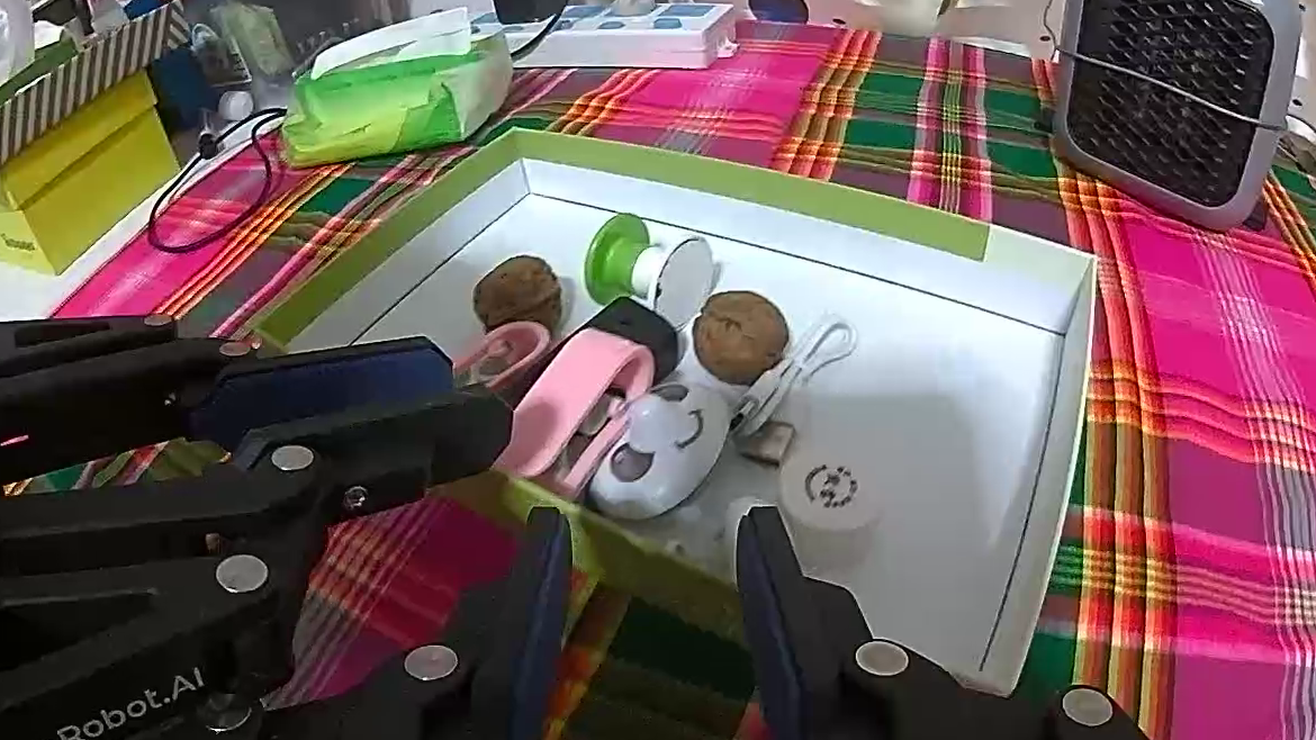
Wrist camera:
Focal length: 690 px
### Someone faces the lens and wants the pink clip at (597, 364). Starting from the grey fan heater, which way should they reach, their right or left?
right

### If the pink clip is dragged toward the grey fan heater, which side of the pink clip trails, left or right?
left

